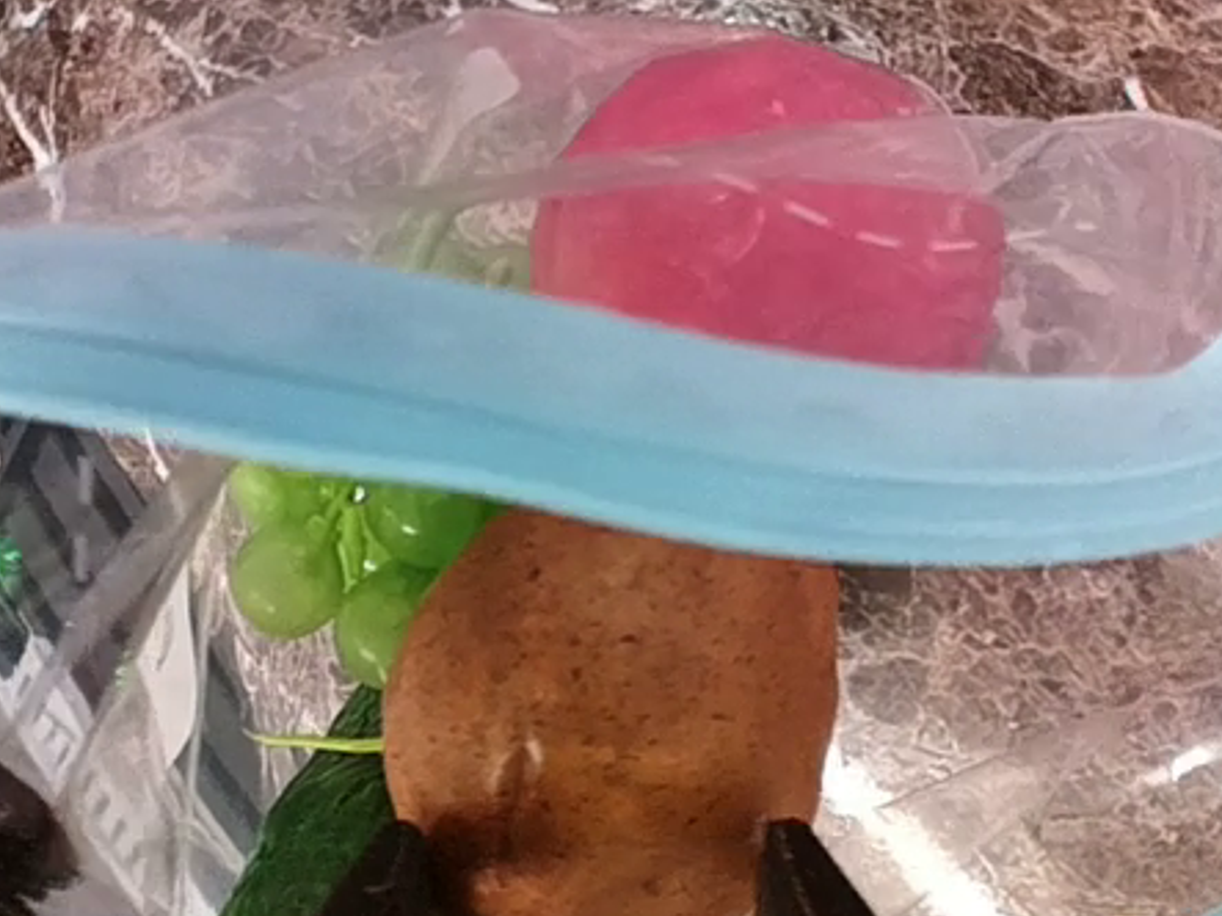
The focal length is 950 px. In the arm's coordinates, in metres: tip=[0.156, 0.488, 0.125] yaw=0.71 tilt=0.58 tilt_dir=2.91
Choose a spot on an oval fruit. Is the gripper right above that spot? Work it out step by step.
Oval fruit: pixel (608, 699)
Where the gripper would land: (596, 865)
Gap right in the image ~ 0.001 m
Gap up in the image ~ 0.020 m
Image right, in the arm's axes = (cos(yaw), sin(yaw)) = (cos(0.71), sin(0.71)) = (0.758, 0.652)
Image up, in the arm's axes = (-sin(yaw), cos(yaw)) = (-0.652, 0.758)
Move = gap right * image right + gap up * image up = 0.001 * (0.758, 0.652) + 0.020 * (-0.652, 0.758) = (-0.012, 0.016) m
Target = tip + move = (0.156, 0.488) + (-0.012, 0.016) = (0.144, 0.504) m
Length of the move = sqrt((-0.012)**2 + 0.016**2) = 0.02000 m
Lined up (within 0.02 m)? 0.02000 >= 0.02, so no
